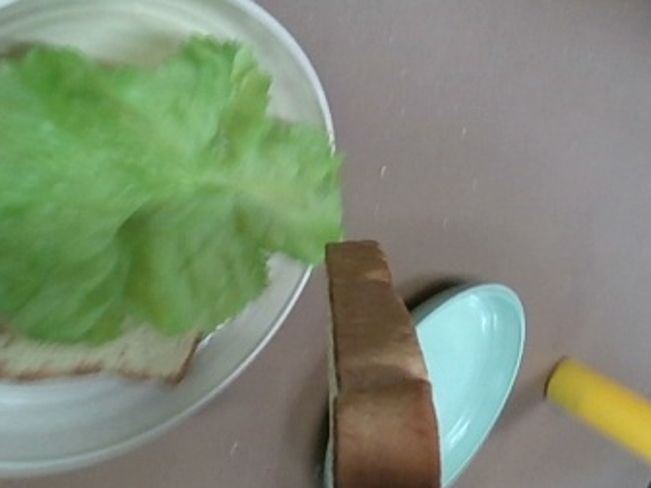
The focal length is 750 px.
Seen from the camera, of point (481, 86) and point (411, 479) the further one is point (481, 86).
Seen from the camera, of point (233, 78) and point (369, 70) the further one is point (369, 70).
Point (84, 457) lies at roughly 33.7 cm from the camera.
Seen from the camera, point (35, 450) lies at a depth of 32.7 cm.
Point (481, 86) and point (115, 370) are 27.1 cm apart.
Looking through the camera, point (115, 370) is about 34.3 cm away.
